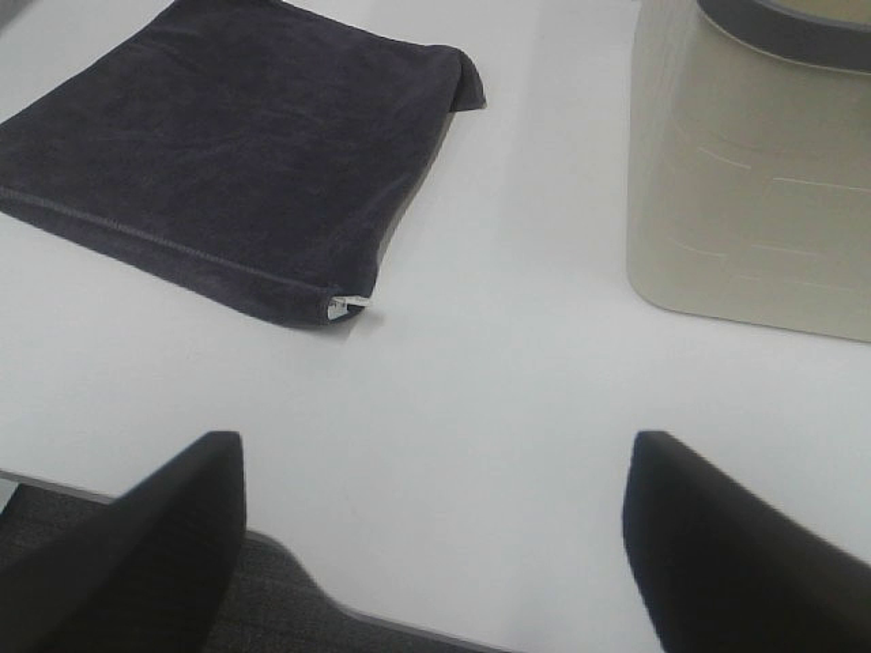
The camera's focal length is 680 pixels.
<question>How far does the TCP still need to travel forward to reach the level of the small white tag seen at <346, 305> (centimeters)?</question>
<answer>around 29.4 cm</answer>
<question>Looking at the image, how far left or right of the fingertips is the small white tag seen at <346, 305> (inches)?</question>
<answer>2.0 in left</answer>
